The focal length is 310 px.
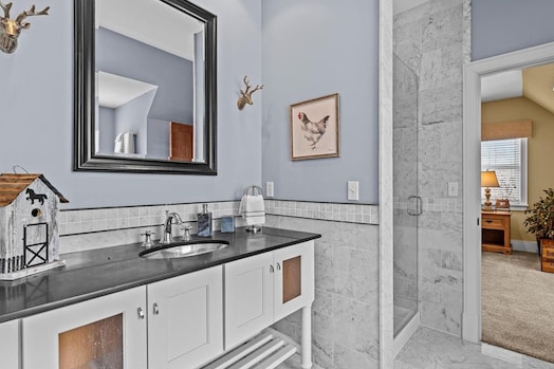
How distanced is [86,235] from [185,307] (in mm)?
685

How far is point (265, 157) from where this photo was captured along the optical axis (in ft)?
7.95

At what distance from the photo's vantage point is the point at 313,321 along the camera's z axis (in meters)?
2.08

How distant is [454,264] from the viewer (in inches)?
96.8

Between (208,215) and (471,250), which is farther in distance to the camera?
(471,250)

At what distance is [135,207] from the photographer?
5.68 feet

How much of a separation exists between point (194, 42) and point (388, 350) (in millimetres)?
2260

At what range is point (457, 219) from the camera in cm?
245

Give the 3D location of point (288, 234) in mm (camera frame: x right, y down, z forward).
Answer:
(76, 327, 2000)

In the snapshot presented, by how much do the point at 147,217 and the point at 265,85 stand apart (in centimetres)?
133

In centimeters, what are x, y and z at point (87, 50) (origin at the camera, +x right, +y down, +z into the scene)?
(-91, -65, 157)

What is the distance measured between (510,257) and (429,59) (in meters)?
3.87

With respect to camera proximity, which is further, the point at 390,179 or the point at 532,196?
the point at 532,196

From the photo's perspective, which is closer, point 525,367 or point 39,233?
point 39,233

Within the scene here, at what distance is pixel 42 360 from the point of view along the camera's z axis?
892mm

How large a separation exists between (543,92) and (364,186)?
4100 mm

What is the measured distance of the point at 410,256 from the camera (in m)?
2.56

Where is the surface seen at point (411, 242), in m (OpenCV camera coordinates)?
(1.16, 0.50, 2.57)

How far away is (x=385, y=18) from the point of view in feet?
5.86

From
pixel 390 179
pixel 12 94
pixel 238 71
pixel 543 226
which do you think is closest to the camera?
pixel 12 94

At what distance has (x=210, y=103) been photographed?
211 centimetres

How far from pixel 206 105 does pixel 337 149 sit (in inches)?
36.1

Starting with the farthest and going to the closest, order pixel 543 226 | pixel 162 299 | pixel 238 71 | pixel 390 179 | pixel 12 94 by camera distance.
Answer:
pixel 543 226
pixel 238 71
pixel 390 179
pixel 12 94
pixel 162 299
